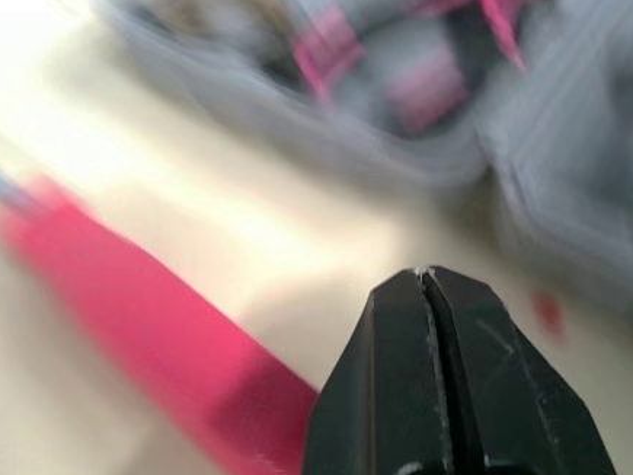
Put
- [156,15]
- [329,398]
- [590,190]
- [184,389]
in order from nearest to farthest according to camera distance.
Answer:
[329,398], [184,389], [590,190], [156,15]

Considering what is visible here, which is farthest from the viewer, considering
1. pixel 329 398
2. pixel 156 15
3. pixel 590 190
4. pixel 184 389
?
pixel 156 15

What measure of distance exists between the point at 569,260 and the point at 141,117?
106mm

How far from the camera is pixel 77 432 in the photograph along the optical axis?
9.9 cm

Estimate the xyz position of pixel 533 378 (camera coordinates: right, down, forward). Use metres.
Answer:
(0.025, 0.016, 0.064)

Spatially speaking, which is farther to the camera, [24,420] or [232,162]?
[232,162]

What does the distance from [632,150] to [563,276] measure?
1.81 inches

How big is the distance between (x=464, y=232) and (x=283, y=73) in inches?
2.36

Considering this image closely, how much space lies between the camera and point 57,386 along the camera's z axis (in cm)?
10.4

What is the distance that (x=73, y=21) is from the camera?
6.54 inches

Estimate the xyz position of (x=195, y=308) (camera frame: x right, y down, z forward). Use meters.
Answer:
(-0.021, 0.012, 0.102)

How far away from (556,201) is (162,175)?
3.47 inches

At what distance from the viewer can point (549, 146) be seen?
12.9cm

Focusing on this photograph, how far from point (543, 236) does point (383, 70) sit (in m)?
0.056

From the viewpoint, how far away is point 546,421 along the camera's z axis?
0.059 meters

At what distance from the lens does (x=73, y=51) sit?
0.521 ft

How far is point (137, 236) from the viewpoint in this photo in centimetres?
12.5

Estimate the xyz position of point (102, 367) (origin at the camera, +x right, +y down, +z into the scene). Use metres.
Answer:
(-0.038, 0.023, 0.106)

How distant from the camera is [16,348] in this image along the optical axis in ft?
0.355

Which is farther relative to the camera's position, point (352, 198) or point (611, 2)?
point (611, 2)

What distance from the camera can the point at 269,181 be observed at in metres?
0.134

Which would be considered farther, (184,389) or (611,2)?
(611,2)

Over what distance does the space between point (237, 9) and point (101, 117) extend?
0.147 ft
